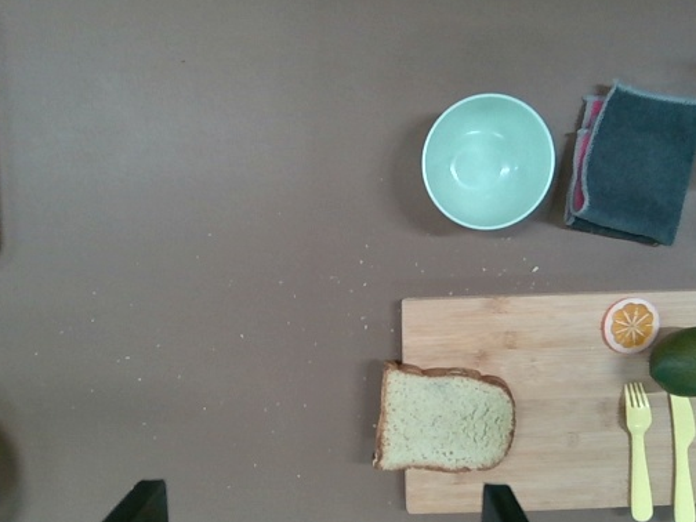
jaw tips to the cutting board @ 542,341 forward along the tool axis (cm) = 38.6
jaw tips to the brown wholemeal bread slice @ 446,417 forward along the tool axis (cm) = 37.4
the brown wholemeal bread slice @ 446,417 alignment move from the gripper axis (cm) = right: 9.8 and down: 10.3
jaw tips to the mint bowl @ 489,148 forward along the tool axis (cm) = 37.3
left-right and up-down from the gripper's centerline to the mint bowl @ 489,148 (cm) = right: 13.5 and up: 16.6
